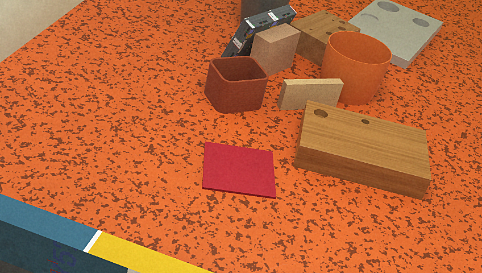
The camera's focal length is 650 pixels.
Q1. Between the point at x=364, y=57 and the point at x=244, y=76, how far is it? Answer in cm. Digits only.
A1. 20.0

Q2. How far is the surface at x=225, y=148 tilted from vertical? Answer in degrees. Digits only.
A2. 90

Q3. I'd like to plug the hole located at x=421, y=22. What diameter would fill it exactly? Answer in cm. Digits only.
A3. 3.2

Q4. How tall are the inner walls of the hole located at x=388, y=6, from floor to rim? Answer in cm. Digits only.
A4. 1.3

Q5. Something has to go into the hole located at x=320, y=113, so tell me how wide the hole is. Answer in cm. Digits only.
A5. 1.9

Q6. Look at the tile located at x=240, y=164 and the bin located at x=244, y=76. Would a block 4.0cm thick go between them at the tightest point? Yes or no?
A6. Yes

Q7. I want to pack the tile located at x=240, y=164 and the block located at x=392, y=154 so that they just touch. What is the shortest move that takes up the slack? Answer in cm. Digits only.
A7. 2.5

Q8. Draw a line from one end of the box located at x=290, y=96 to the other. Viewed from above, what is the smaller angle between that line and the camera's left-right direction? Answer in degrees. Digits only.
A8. 19

